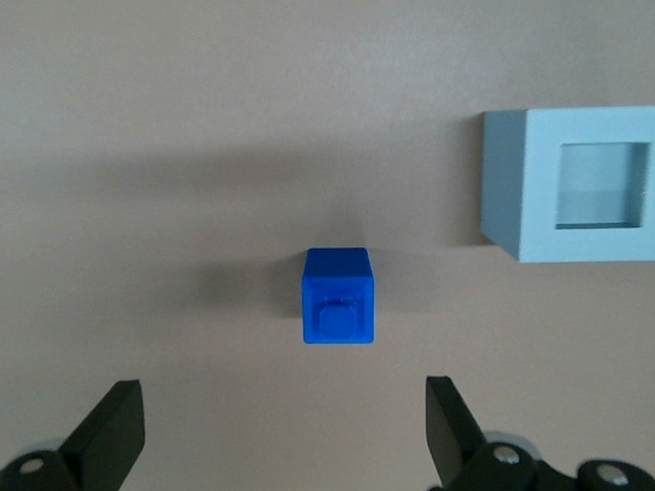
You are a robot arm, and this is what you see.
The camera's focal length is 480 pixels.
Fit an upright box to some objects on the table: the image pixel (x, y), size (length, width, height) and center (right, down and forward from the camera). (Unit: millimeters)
- blue block: [337, 283]; [45, 44, 78]; [7, 30, 331] mm

